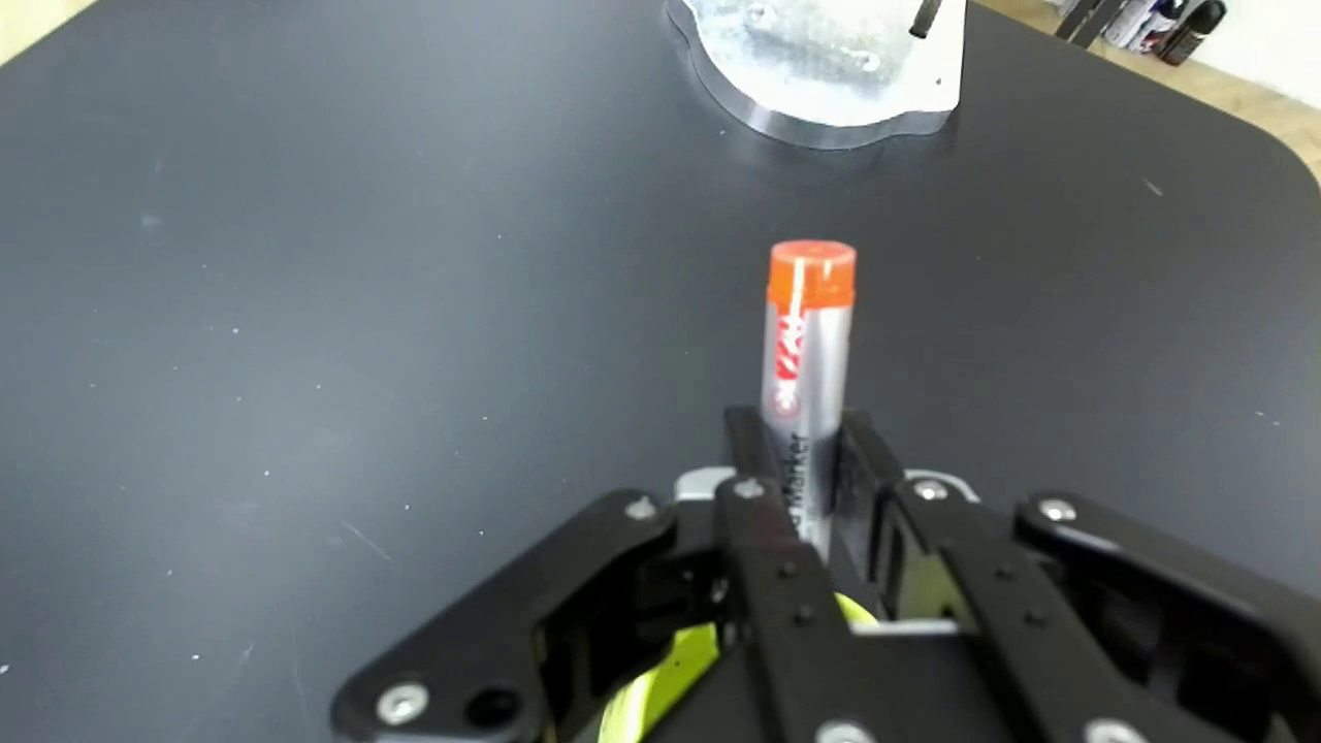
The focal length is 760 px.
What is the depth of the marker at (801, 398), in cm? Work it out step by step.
True size ~ 1.7 cm
Edges: (761, 395), (843, 402)
Size in the image = sqrt((843 - 761)**2 + (402 - 395)**2) = 82 px
Depth = focal length * true size / size in the image = 760 * 1.7 / 82 = 15.8 cm
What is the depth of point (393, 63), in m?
0.416
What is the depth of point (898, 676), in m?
0.088
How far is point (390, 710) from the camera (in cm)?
8.1
